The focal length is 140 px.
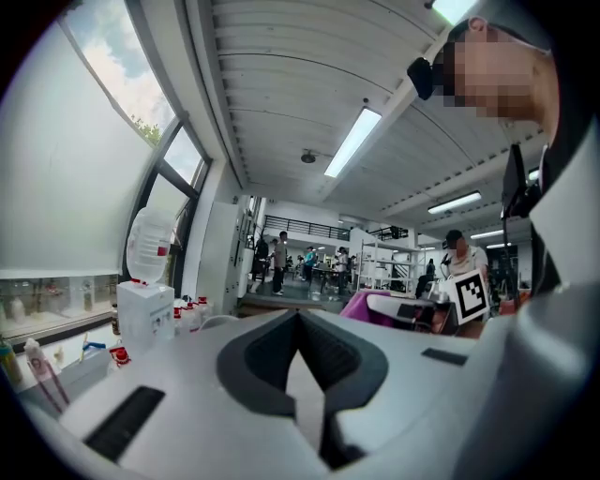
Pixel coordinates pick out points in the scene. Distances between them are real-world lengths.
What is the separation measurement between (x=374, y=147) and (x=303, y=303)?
3274 mm

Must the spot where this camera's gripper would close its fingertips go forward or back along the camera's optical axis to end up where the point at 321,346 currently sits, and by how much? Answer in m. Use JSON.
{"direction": "back", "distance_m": 0.034}

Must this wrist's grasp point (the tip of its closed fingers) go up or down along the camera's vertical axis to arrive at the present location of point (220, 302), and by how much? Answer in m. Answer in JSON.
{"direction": "down", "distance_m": 0.782}

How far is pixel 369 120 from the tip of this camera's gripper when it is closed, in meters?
1.618

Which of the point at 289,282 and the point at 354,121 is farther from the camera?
the point at 289,282

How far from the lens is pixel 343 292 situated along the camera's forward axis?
402.0 centimetres

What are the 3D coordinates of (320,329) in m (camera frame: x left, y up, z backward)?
(-0.014, -0.056, -0.080)

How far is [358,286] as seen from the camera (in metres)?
3.354

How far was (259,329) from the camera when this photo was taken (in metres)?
0.074

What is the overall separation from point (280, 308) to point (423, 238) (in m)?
4.816

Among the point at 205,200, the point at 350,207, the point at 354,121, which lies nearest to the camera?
the point at 354,121

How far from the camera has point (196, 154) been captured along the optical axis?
63.40 inches

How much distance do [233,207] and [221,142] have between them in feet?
3.221

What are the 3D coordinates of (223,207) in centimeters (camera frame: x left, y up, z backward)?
(106.1, 47.3, -186.8)

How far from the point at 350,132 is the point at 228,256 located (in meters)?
2.078

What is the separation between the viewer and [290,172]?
8.748 feet

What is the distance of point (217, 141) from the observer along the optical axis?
5.023 ft

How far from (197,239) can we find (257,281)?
193.0 centimetres

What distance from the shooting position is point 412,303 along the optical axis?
0.539 feet

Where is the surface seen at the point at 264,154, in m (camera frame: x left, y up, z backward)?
(0.563, 1.484, -2.176)

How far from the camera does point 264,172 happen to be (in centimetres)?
276.2

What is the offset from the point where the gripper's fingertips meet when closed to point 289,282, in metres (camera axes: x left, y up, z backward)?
(0.261, -1.206, -4.006)

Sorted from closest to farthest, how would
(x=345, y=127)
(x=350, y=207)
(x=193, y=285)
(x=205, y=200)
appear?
(x=345, y=127), (x=193, y=285), (x=205, y=200), (x=350, y=207)

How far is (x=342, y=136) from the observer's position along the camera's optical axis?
1609 millimetres

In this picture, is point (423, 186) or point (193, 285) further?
point (423, 186)

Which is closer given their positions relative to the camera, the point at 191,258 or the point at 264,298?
the point at 191,258

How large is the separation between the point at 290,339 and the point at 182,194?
7.300 ft
